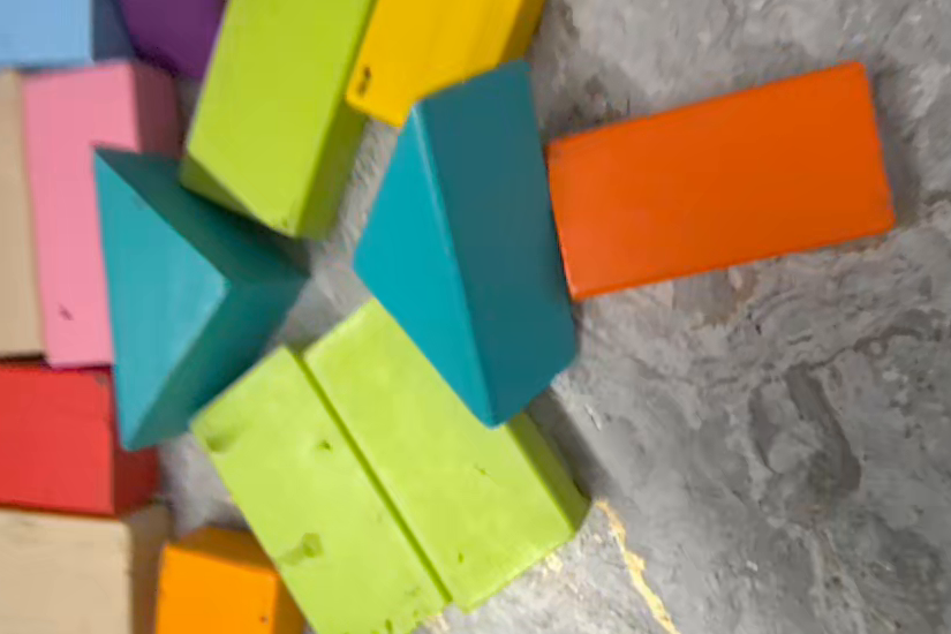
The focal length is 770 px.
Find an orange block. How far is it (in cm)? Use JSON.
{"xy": [737, 179], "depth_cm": 14.1}
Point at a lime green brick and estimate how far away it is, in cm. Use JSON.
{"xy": [329, 529], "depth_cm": 15.9}
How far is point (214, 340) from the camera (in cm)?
15.9
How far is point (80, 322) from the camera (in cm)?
16.5
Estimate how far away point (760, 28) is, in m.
0.153
